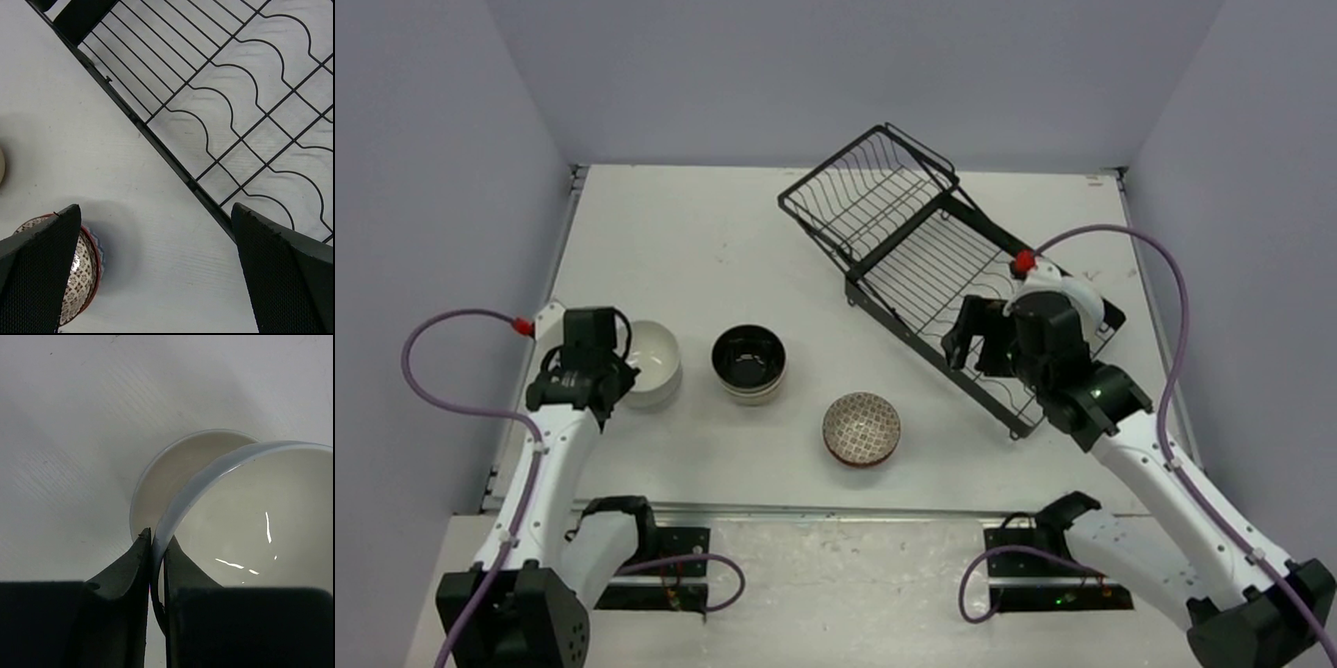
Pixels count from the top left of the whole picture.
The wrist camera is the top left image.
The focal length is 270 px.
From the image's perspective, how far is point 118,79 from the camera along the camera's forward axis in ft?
1.171

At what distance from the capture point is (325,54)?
11.32 inches

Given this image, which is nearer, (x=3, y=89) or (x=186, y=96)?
(x=186, y=96)

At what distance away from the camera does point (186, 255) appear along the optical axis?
12.41 inches

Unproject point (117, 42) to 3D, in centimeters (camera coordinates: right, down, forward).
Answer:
(-6.5, -16.4, 35.9)

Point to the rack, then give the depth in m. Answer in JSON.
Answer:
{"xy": [243, 103], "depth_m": 0.307}

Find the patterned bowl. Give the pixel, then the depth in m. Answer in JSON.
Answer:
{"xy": [80, 271], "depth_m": 0.275}

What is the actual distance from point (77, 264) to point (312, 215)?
0.245m

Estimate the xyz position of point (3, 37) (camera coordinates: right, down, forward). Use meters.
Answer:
(-0.261, -0.207, 0.427)

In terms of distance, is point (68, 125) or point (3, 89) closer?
point (68, 125)

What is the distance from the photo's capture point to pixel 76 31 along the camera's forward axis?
331 millimetres

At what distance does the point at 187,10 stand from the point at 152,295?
0.347m

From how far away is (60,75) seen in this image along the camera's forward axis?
0.387 m

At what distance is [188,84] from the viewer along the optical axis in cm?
32.5

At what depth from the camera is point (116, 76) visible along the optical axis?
0.355 m

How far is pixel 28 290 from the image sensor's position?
8.7 centimetres

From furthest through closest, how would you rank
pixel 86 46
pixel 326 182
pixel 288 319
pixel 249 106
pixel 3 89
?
1. pixel 3 89
2. pixel 86 46
3. pixel 249 106
4. pixel 326 182
5. pixel 288 319

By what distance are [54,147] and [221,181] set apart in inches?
9.25
